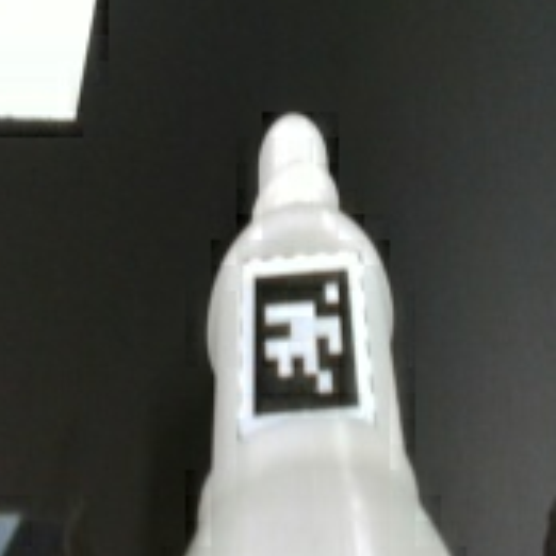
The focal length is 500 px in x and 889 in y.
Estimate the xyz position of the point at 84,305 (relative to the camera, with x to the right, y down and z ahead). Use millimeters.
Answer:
(-56, 4, 149)

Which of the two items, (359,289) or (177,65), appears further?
(177,65)

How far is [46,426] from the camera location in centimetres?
13.7

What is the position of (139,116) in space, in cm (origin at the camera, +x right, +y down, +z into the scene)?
(-4.7, -3.1, 17.4)

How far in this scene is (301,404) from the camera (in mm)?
91

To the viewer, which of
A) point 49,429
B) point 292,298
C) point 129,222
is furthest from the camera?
point 129,222

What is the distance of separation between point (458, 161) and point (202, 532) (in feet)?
0.403

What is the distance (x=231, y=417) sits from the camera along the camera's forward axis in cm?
9.2

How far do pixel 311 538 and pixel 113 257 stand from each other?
0.337ft

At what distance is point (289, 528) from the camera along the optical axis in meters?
0.073

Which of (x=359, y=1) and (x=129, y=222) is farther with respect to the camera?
(x=359, y=1)

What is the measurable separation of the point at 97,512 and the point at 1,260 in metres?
0.057

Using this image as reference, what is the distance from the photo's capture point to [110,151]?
6.63 inches

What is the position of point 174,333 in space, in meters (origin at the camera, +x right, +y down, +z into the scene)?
(-0.030, 0.009, 0.147)

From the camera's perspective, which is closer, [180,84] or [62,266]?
[62,266]

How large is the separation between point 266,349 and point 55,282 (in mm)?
84

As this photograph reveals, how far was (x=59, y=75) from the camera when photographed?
179 mm

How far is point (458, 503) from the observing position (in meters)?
0.132

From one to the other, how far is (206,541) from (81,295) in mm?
87

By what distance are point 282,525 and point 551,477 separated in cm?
9.6

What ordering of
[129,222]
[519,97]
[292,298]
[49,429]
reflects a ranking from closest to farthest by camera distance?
1. [292,298]
2. [49,429]
3. [129,222]
4. [519,97]

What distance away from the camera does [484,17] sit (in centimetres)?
19.5

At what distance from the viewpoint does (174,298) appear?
150 millimetres
